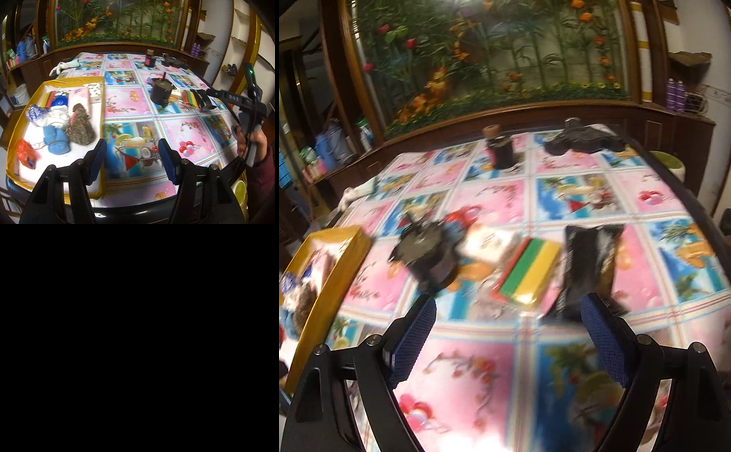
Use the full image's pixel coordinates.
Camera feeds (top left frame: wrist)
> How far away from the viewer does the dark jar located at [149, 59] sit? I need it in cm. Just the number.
48
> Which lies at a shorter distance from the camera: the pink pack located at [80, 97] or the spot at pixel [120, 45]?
pink pack located at [80, 97]
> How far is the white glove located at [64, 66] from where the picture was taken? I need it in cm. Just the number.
39
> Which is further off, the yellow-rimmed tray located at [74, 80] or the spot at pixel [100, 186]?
yellow-rimmed tray located at [74, 80]
